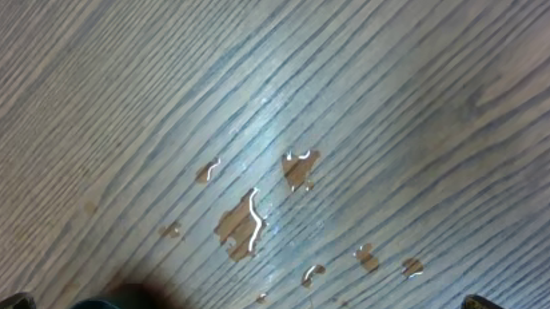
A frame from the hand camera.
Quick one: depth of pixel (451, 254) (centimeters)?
25.6 centimeters.
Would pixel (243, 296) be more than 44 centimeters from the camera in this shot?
No.
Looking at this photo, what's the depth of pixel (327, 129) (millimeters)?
262 millimeters.
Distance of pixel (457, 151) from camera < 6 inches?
No.
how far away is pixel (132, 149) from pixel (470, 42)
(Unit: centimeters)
21.4 centimeters.
